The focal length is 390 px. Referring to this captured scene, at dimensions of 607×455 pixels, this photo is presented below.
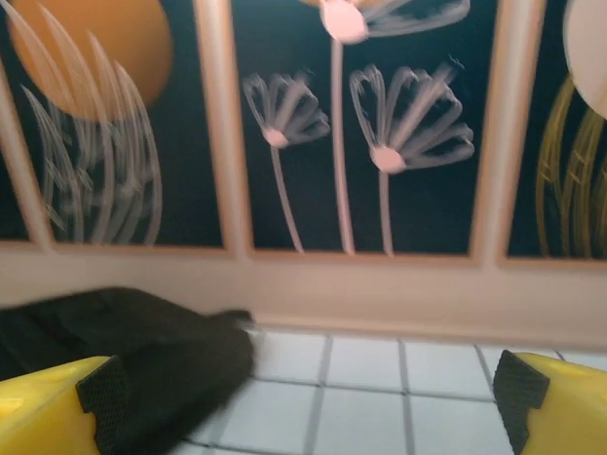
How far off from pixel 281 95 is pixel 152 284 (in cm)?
36.7

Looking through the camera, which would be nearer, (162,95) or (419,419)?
(419,419)

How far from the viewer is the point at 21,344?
1.379 ft

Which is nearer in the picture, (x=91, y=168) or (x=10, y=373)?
(x=10, y=373)

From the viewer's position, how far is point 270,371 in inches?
19.27

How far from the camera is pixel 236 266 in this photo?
0.588 metres

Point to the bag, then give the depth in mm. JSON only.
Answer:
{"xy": [180, 352], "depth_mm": 445}

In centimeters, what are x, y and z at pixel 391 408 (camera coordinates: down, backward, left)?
(20.2, -42.4, -9.8)

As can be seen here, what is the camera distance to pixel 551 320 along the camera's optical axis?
20.76 inches

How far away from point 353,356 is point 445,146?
0.968ft

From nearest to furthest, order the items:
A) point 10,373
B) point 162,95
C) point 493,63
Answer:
point 10,373 < point 493,63 < point 162,95

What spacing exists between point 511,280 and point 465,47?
0.305 metres

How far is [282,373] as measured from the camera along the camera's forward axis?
48.5 cm

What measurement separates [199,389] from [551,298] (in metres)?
0.468

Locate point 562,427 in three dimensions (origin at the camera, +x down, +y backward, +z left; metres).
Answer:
(0.037, -0.070, -0.048)

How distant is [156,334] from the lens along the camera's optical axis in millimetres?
472

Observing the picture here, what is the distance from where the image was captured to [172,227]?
0.586m

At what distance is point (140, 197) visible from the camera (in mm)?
579
